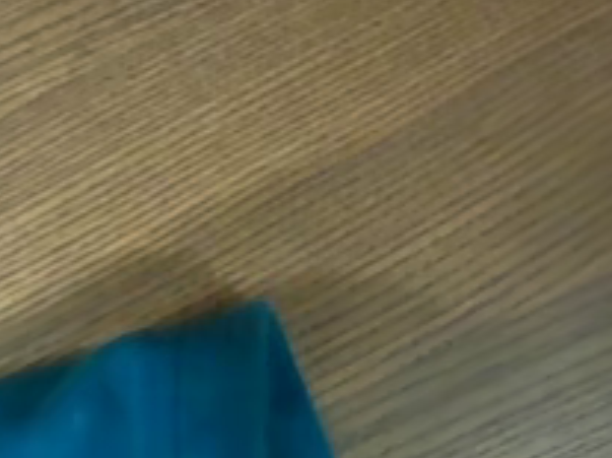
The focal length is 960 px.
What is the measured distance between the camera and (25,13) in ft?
0.77

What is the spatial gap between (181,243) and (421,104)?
0.07 meters

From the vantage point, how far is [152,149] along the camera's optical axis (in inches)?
9.23

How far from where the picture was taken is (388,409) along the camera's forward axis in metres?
0.23

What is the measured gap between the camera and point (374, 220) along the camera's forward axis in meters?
0.24

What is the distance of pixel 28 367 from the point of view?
225 mm

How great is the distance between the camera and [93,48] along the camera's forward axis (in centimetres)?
23.5

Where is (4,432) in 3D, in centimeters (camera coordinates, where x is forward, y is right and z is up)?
(22.1, -7.2, -4.9)

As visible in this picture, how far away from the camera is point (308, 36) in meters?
0.24

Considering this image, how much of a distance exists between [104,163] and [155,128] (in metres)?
0.01

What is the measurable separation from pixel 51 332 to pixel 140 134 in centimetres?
5.3

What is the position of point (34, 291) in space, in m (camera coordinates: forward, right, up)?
(0.227, -0.067, -0.015)

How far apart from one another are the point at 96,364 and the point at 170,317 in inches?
0.83

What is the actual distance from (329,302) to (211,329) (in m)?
0.03

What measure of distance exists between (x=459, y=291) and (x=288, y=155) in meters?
0.05

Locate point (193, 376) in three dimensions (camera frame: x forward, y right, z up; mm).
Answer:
(228, -27, -35)

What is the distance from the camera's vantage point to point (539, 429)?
0.24 metres

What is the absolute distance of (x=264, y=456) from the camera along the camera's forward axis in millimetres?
229
